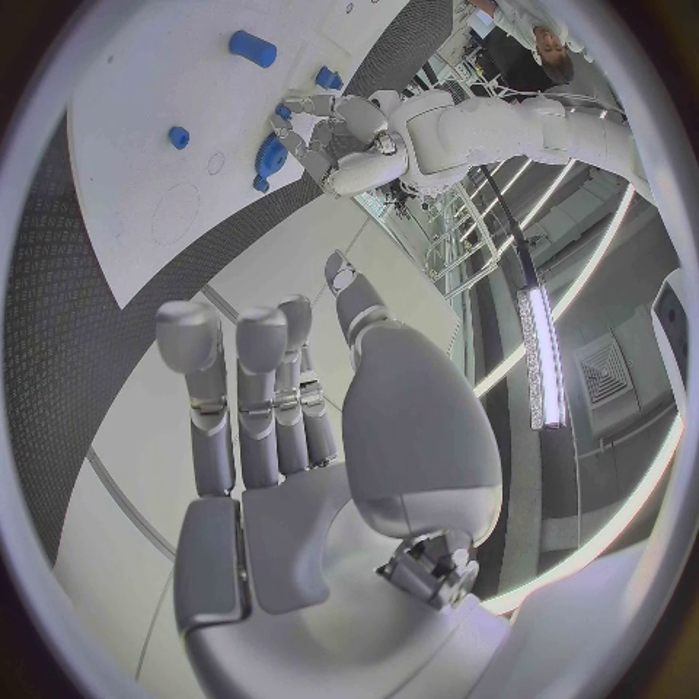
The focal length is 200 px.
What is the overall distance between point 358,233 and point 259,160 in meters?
1.009

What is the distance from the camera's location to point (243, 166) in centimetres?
19.9

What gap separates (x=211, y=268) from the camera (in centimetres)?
30.3

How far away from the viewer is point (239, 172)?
0.201 metres

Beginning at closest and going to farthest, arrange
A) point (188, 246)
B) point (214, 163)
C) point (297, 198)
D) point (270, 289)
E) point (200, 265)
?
point (214, 163)
point (188, 246)
point (200, 265)
point (297, 198)
point (270, 289)

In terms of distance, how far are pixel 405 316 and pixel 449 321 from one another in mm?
354

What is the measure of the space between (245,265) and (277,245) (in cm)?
21.1

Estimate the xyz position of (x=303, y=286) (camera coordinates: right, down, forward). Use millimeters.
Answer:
(-222, -289, 1098)

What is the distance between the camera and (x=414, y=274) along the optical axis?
1.180m

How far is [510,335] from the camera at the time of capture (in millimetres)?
1626

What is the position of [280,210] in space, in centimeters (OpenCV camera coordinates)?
(-15.0, -26.9, 41.7)

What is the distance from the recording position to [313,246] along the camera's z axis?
3.603 feet

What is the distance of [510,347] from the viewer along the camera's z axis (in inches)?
62.53

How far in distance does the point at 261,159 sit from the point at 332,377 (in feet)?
3.292

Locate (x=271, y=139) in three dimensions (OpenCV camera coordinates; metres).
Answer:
(-0.095, -0.227, 0.196)

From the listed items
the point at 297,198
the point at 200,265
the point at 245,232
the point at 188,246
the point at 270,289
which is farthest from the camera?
the point at 270,289

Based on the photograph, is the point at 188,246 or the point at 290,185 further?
the point at 290,185

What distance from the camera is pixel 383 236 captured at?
3.761 ft

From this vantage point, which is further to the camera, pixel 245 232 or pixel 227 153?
pixel 245 232

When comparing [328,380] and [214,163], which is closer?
[214,163]

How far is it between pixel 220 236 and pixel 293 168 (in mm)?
178

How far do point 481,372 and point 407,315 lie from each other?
1286 millimetres

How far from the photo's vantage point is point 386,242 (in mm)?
1152
